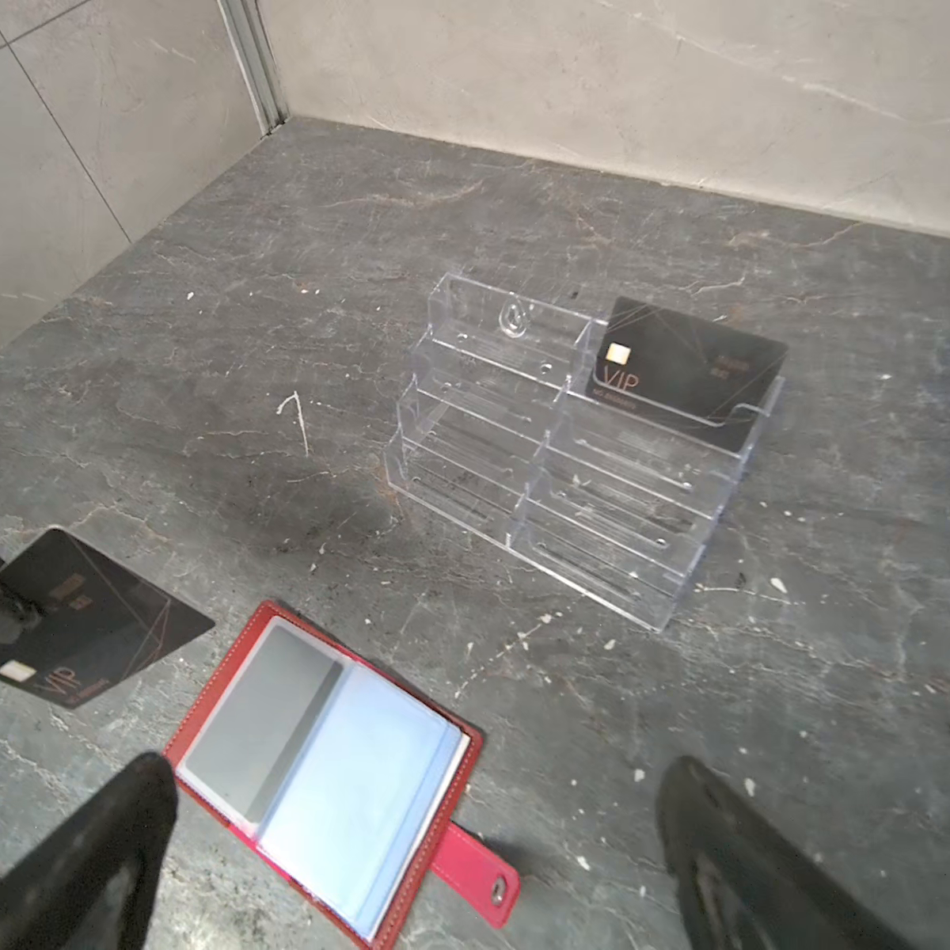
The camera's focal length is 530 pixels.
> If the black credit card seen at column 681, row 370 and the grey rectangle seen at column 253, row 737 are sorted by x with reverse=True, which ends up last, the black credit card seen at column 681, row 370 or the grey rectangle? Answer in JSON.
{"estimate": "the grey rectangle"}
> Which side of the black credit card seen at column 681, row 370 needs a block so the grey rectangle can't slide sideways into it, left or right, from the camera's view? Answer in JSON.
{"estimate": "left"}
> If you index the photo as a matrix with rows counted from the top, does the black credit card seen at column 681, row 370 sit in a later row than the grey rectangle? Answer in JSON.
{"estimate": "no"}
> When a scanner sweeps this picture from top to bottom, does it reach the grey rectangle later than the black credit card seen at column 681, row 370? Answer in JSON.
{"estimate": "yes"}
